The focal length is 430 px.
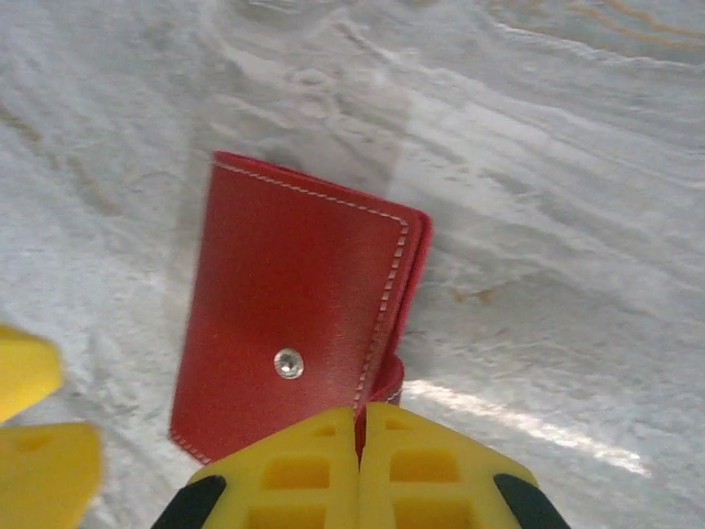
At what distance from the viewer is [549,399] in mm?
123

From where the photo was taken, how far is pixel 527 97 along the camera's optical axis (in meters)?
0.113

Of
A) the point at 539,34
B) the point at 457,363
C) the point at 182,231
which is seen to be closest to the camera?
the point at 539,34

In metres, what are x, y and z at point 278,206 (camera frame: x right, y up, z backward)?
(-0.022, 0.017, -0.125)

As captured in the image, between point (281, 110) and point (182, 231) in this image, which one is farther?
point (182, 231)

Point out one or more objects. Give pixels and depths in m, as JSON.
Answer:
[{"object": "card holder", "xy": [286, 342], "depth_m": 0.129}]

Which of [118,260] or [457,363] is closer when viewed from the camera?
[457,363]

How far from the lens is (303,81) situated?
13.6 cm

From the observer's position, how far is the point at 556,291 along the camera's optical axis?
11.8cm

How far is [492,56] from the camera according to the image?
0.377 feet

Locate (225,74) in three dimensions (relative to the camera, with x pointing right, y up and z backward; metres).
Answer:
(-0.044, 0.065, -0.146)

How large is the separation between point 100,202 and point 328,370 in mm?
126

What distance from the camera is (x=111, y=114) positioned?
16.8cm

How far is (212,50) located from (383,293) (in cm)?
10.5

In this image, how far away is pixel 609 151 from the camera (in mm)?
108

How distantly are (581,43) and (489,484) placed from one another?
10.5 cm

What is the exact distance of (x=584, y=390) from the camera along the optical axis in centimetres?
11.9
